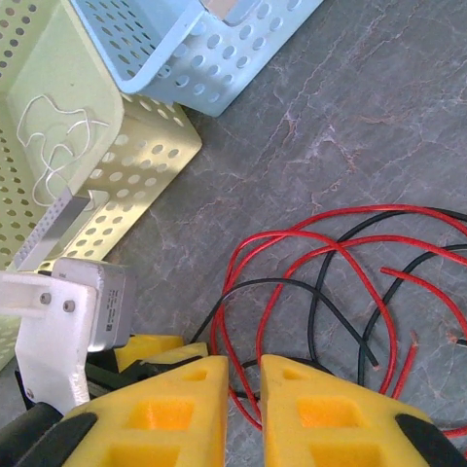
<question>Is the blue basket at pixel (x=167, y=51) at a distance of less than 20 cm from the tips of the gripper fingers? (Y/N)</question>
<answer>Y</answer>
